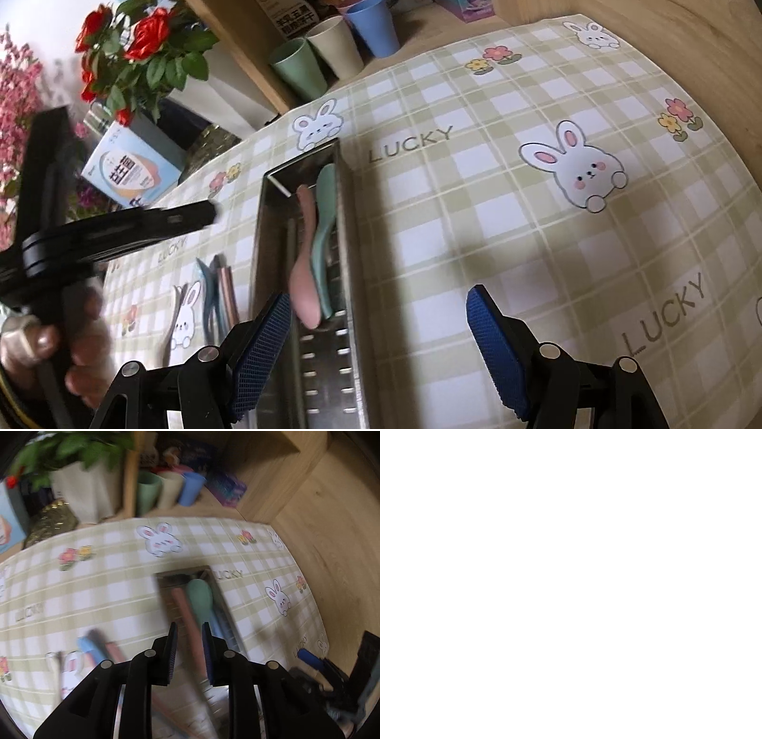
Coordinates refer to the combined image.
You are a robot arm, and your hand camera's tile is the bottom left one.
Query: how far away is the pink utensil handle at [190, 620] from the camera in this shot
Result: 23.2 centimeters
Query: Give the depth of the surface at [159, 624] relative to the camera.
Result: 21.6 centimeters
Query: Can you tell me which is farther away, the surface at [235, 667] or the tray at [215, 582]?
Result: The tray at [215, 582]
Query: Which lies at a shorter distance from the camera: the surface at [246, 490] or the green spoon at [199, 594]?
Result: The green spoon at [199, 594]
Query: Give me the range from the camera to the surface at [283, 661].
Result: 24.6 centimeters
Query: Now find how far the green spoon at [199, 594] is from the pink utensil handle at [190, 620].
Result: 4.5 centimeters
